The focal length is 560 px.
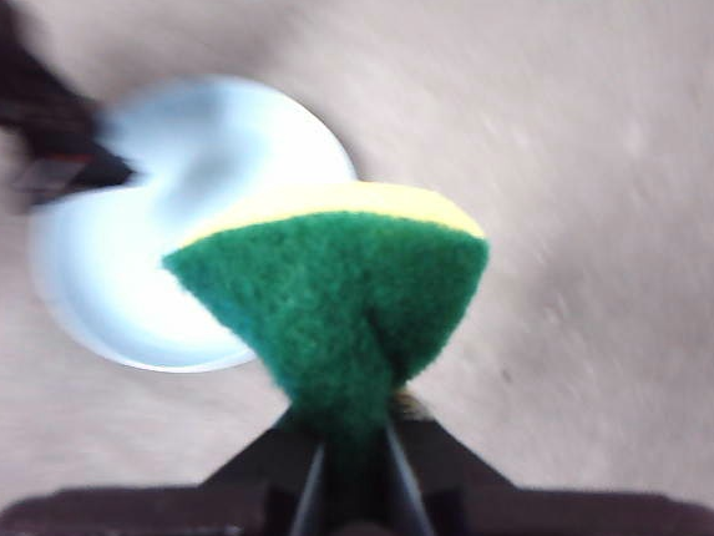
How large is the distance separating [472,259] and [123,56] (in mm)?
411

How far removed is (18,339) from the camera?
366 mm

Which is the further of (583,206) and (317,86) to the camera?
(317,86)

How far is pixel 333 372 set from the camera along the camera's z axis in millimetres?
94

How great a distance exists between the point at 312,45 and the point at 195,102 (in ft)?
0.33

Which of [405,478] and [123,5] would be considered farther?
[123,5]

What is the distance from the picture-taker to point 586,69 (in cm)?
40.0

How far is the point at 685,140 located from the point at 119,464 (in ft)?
1.37

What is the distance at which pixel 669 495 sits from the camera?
316 millimetres

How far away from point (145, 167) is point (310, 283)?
0.34 metres

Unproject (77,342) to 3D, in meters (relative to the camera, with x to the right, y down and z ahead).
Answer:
(-0.180, 0.048, 0.363)

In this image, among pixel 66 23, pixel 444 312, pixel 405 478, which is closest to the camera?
pixel 405 478

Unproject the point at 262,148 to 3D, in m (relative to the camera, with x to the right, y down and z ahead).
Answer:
(-0.065, -0.082, 0.387)

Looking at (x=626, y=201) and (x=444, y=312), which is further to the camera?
(x=626, y=201)

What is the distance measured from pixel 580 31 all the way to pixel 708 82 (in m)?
0.09

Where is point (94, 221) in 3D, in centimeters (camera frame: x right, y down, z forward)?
(-17.7, -3.1, 37.8)

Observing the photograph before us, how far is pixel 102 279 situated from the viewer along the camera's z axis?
367 mm

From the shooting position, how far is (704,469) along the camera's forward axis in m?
0.32

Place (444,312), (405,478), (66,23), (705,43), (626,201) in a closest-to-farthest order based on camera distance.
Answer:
(405,478) → (444,312) → (626,201) → (705,43) → (66,23)

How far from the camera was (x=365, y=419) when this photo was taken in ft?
0.32

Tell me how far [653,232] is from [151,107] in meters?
0.34

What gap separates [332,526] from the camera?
0.322 ft

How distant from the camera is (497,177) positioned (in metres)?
0.38
